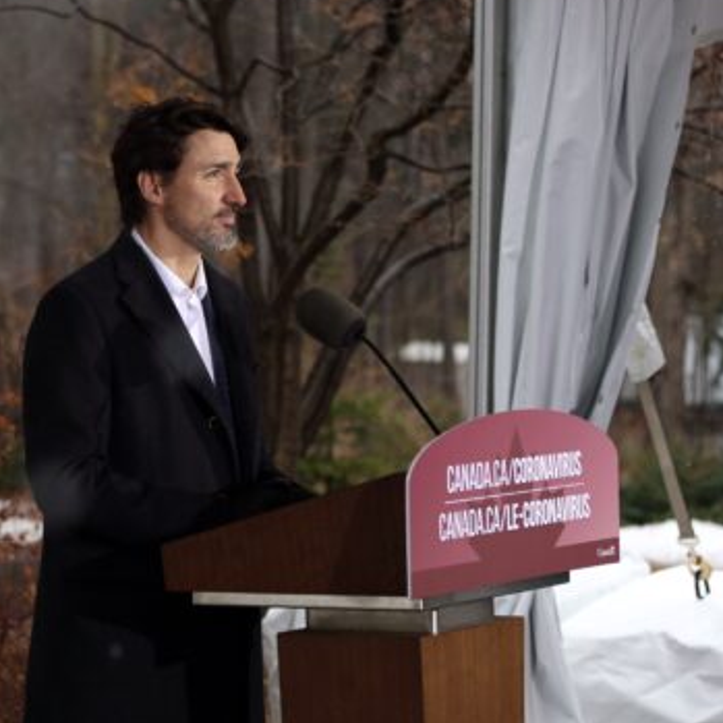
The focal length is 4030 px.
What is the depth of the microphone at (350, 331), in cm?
695.9
